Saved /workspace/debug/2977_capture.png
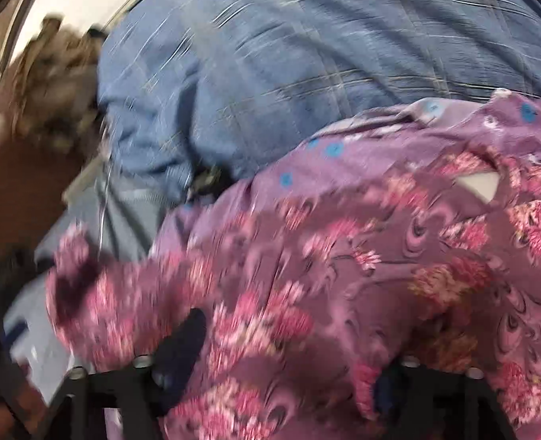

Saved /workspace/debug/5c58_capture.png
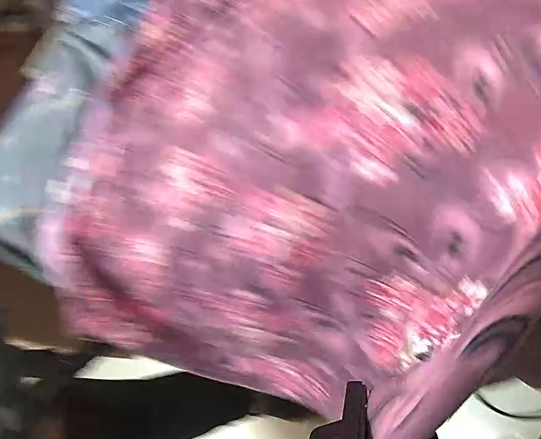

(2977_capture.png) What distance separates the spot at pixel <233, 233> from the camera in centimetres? 23.9
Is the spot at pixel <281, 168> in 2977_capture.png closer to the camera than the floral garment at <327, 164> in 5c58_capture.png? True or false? False.
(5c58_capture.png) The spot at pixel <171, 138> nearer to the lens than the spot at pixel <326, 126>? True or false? False.
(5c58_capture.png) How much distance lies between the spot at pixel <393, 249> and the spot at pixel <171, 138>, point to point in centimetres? 19.2
